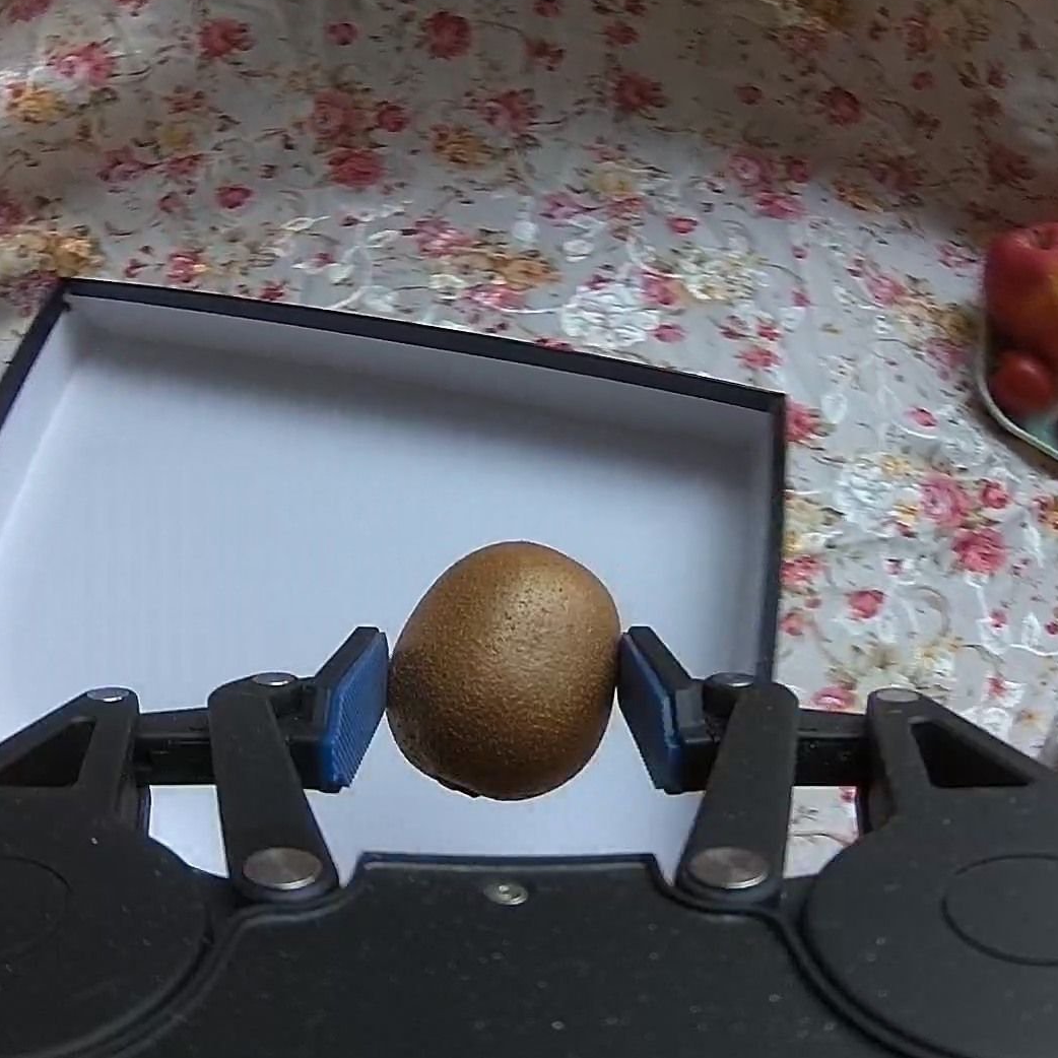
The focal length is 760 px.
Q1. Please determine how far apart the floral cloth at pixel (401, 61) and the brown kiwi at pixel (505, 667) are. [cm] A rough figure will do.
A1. Just about 34 cm.

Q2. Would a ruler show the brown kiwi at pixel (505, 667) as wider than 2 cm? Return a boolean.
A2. True

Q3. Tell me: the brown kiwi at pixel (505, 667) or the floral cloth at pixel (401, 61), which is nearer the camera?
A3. I'd say the brown kiwi.

